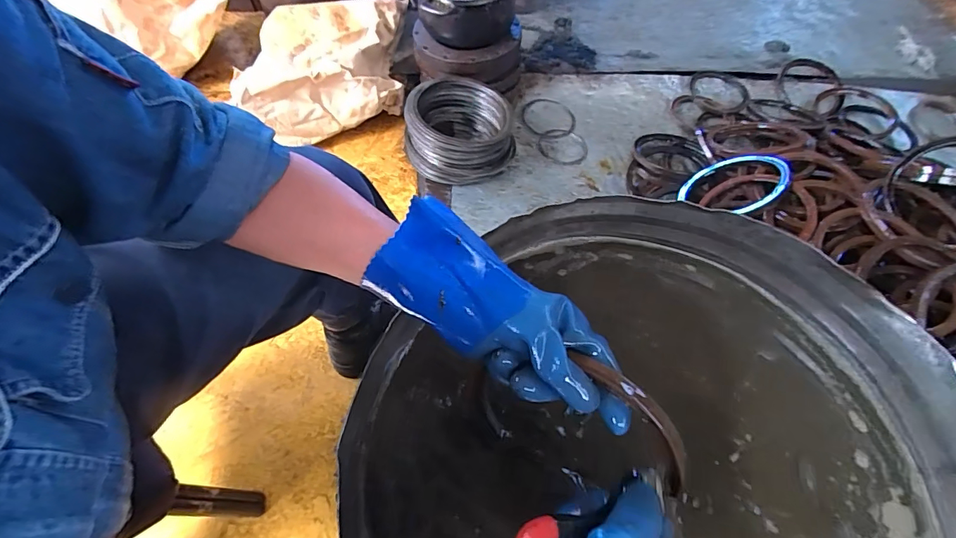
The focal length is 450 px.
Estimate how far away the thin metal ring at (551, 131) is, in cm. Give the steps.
Edges: (520, 118), (575, 118)
Real span ≈ 13.8 cm
Span in pixels = 575 − 520 = 55 px
Depth = focal length × real span ÷ span in pixels = 450 × 13.8 ÷ 55 = 112.9 cm
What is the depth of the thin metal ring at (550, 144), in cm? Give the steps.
Edges: (537, 147), (588, 147)
Real span ≈ 12.1 cm
Span in pixels = 588 − 537 = 51 px
Depth = focal length × real span ÷ span in pixels = 450 × 12.1 ÷ 51 = 106.8 cm
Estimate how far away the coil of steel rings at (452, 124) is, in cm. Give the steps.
Edges: (404, 140), (515, 140)
Real span ≈ 23.8 cm
Span in pixels = 515 − 404 = 111 px
Depth = focal length × real span ÷ span in pixels = 450 × 23.8 ÷ 111 = 96.5 cm
